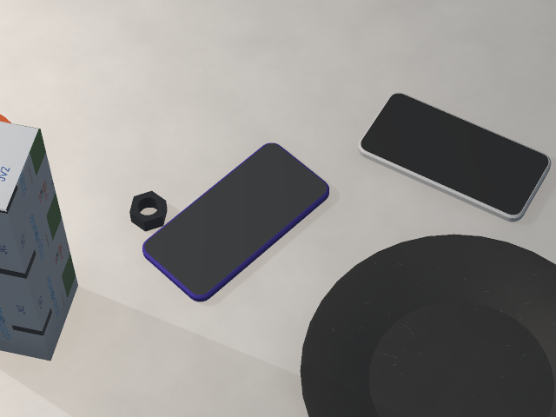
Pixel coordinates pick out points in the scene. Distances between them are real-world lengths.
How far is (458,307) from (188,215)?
217mm

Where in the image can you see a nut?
(148, 202)

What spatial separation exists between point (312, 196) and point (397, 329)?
0.430 ft

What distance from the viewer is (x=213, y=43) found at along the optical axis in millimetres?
1273

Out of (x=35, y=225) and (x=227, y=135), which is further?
(x=227, y=135)

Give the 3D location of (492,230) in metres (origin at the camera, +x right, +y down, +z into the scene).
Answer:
(0.164, 0.017, 1.165)

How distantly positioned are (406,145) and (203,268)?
0.193m

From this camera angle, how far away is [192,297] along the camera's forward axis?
113.0 centimetres

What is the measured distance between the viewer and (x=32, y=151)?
38.23 inches

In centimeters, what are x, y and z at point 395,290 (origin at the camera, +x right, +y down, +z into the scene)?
(8.7, 6.1, 112.4)

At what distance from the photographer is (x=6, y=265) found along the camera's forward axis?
1.001 metres

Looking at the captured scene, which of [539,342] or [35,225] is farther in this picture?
[539,342]

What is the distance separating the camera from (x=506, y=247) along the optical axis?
3.719 feet

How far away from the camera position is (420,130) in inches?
47.57

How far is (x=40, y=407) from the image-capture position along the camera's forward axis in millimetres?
1086

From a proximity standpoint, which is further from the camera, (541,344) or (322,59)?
(322,59)

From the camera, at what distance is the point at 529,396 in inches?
42.56

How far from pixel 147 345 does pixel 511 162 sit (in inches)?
12.59
